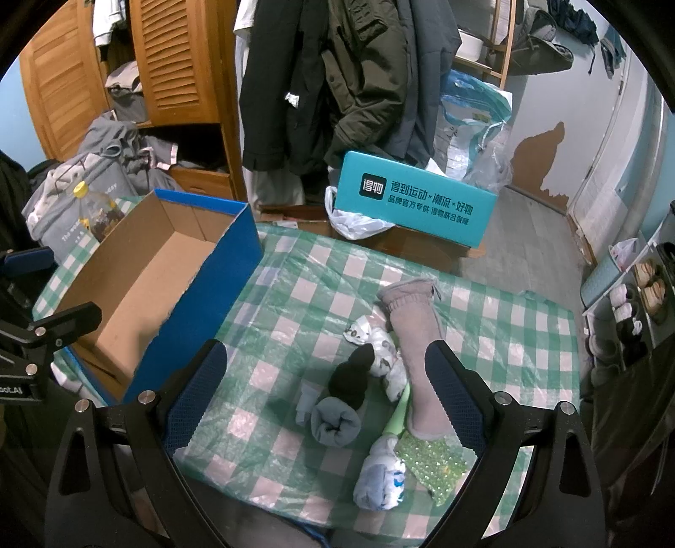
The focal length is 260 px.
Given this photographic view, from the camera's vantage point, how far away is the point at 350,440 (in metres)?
0.233

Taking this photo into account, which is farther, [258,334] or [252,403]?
[258,334]

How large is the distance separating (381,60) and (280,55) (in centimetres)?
23.0

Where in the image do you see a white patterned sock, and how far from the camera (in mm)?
[386, 358], 298 mm

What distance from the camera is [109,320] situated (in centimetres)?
33.6

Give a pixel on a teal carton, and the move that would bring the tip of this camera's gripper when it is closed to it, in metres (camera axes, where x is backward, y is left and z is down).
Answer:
(414,200), offset (-0.379, -0.183, -0.189)

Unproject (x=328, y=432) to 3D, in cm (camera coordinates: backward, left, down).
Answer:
(-24.2, -0.1, 17.2)

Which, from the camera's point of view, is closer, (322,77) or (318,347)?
(318,347)

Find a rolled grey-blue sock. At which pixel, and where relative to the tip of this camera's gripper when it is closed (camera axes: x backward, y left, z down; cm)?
(336, 422), offset (-11.9, -0.9, 12.5)

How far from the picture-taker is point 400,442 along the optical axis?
0.778 feet

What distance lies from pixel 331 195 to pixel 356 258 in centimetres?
22.7

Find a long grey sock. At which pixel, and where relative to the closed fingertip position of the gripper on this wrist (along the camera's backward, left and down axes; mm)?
[414,350], offset (-163, -105, 57)

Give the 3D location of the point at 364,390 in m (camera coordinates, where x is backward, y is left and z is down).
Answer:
(-0.287, -0.045, 0.140)

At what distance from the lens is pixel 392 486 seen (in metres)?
0.191

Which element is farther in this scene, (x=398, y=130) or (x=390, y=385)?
(x=398, y=130)

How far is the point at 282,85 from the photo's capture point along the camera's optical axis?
48.3 cm

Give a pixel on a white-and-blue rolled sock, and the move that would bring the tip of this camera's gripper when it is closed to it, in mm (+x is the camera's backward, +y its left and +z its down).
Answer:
[380, 476], offset (-70, -53, 170)

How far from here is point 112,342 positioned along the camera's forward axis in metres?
0.312

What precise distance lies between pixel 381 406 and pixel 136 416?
301 millimetres

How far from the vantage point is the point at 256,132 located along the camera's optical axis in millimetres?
556

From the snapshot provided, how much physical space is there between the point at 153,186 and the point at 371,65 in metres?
0.885

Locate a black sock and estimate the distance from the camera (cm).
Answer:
[352, 372], 28.0 cm

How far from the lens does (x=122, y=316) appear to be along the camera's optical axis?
34.3 centimetres
